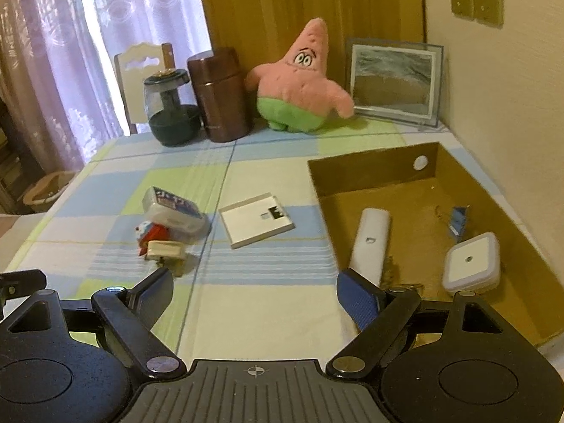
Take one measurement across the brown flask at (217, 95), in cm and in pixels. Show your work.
True size ~ 10.2 cm
Edges: (197, 102), (244, 88)
Apparent size = sqrt((244 - 197)**2 + (102 - 88)**2) = 49 px
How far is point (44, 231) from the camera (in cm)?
50.7
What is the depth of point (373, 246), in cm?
34.6
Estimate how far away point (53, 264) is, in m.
0.431
